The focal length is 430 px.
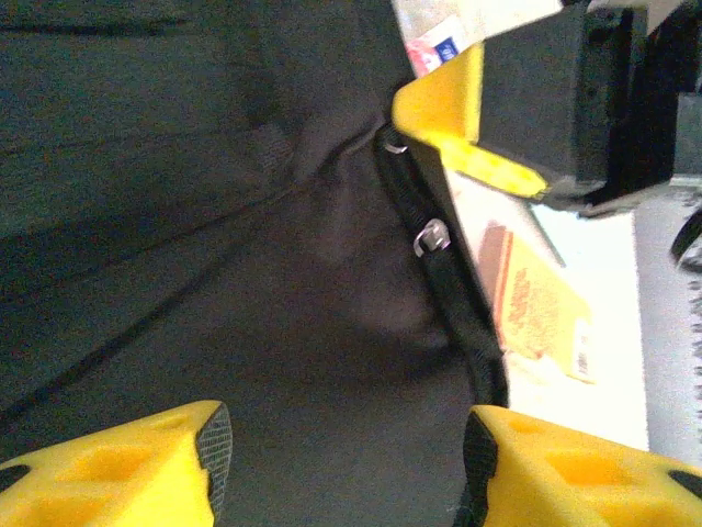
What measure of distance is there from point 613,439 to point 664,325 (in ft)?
0.759

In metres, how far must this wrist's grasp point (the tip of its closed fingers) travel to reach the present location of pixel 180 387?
0.085

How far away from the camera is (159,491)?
6.2 centimetres

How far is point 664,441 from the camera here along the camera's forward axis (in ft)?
2.061

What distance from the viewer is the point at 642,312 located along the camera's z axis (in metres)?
0.654

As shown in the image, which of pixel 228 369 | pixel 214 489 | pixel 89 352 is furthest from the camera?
pixel 228 369

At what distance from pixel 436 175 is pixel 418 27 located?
22.6 cm

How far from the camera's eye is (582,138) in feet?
0.482

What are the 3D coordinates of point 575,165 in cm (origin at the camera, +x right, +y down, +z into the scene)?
(7.8, -3.4, 14.5)

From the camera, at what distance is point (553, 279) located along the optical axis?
400mm

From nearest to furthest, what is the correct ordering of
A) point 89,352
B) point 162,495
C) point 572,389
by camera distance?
point 162,495, point 89,352, point 572,389

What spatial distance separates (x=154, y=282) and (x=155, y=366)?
0.030m

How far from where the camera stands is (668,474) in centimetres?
6.3

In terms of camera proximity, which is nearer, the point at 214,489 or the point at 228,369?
the point at 214,489

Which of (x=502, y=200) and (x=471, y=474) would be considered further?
(x=502, y=200)

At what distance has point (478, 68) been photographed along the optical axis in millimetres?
149

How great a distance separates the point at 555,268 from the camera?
0.445 meters

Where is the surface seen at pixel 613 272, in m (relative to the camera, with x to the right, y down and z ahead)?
(0.338, 0.007, 0.536)

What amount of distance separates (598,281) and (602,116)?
1.392 feet

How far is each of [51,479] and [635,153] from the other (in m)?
0.169

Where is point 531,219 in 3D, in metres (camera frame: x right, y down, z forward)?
(0.185, -0.047, 0.423)

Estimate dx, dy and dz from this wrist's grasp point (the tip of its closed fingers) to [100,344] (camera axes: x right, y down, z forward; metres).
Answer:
(-0.082, -0.009, 0.049)

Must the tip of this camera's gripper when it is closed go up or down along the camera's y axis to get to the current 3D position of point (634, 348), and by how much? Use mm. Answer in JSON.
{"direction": "down", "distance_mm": 73}

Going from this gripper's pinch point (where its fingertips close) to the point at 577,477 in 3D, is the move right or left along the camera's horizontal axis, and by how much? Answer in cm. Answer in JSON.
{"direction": "right", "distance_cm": 3.9}

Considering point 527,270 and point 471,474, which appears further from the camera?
point 527,270

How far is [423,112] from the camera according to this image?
0.165 metres
